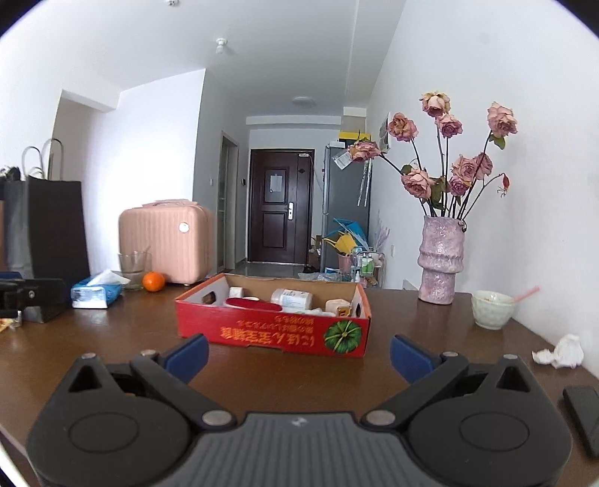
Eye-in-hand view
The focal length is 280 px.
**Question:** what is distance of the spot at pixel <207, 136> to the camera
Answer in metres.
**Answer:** 2.98 m

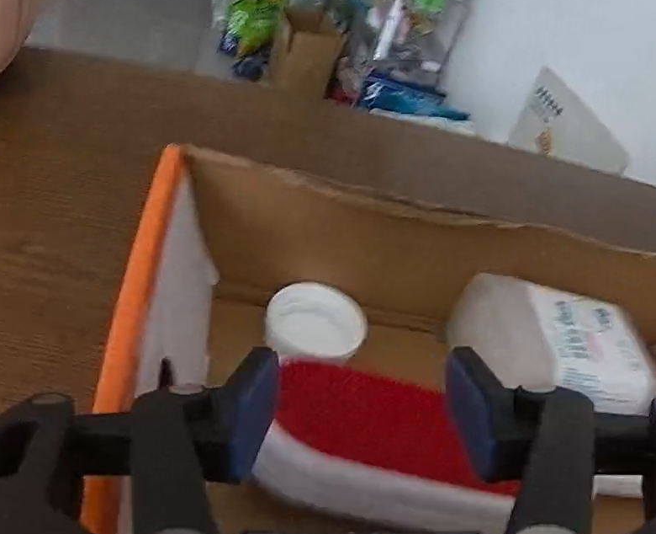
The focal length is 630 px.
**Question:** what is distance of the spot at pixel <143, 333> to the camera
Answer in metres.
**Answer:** 0.16 m

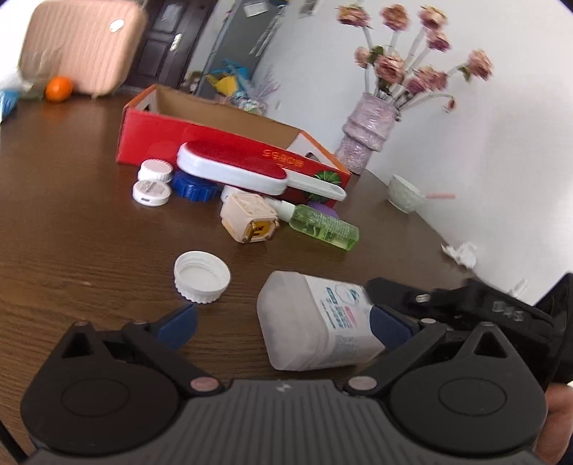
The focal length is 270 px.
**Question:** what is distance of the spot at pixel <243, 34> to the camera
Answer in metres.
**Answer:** 2.40 m

